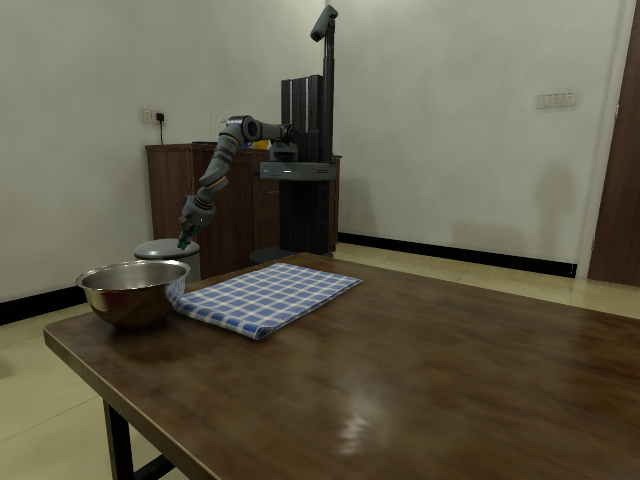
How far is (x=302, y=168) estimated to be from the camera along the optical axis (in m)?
1.501

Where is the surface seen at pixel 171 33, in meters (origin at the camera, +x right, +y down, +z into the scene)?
(-0.841, -1.170, 1.952)

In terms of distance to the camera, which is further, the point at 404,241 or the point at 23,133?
the point at 404,241

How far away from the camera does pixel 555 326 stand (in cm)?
54.0

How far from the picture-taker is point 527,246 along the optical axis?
8.022 feet

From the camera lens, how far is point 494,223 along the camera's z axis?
100.14 inches

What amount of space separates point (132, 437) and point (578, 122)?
2778mm

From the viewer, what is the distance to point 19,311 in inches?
60.55

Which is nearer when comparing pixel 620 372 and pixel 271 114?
pixel 620 372

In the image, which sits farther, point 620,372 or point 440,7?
point 440,7

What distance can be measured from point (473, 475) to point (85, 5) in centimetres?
220.7

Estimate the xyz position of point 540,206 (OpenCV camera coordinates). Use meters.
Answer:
(1.512, -0.230, 2.364)

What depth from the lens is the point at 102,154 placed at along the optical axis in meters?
1.742

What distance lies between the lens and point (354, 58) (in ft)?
9.746

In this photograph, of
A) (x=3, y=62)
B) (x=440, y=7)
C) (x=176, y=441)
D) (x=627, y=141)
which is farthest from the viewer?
(x=440, y=7)

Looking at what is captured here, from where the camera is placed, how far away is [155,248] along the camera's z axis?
1328 millimetres

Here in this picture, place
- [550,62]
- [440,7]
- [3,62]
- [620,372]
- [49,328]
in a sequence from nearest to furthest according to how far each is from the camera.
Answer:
[620,372] → [49,328] → [3,62] → [550,62] → [440,7]

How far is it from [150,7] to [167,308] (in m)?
2.019

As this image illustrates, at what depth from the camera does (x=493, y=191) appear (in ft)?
8.251

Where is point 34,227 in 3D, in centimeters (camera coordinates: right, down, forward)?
(-128.6, -5.6, 155.2)

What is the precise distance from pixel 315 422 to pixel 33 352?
1.451 m

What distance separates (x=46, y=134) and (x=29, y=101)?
5.50 inches

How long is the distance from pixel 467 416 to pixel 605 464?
0.106 meters
